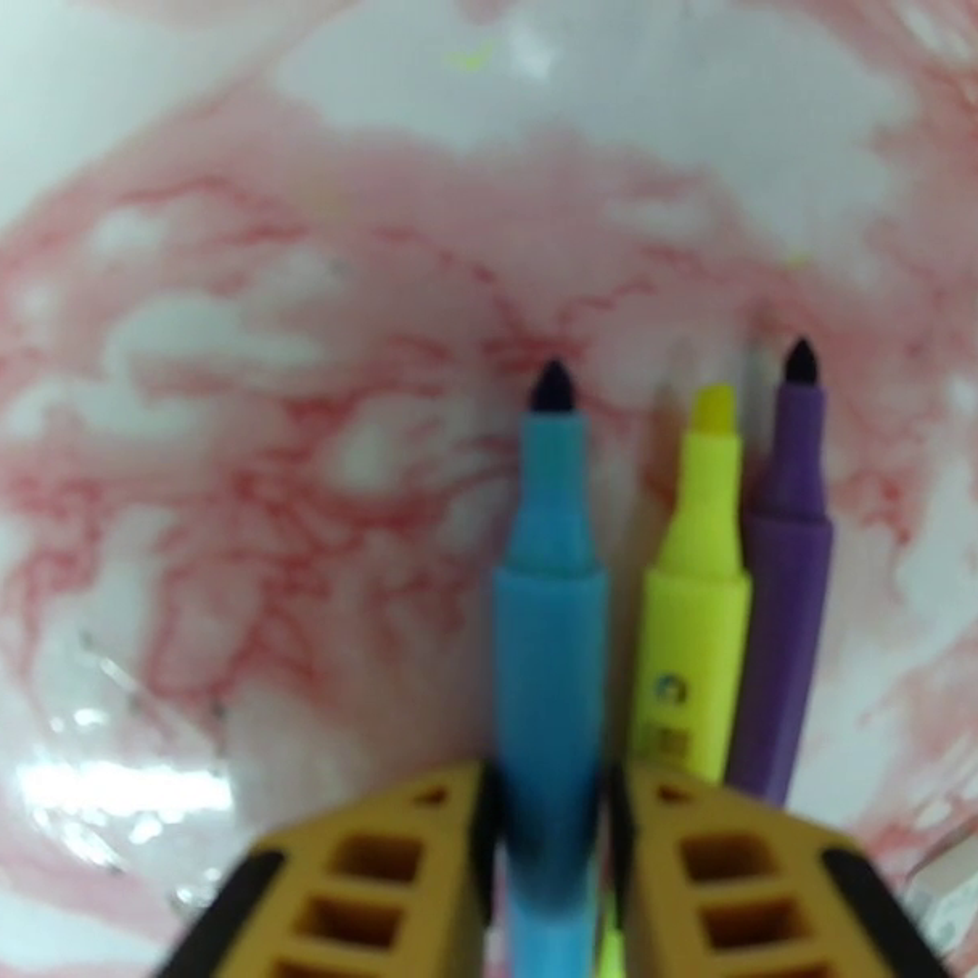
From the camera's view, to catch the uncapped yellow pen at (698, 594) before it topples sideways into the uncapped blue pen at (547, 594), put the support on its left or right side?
left
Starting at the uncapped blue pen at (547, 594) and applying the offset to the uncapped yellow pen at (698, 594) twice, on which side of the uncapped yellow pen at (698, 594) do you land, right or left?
right
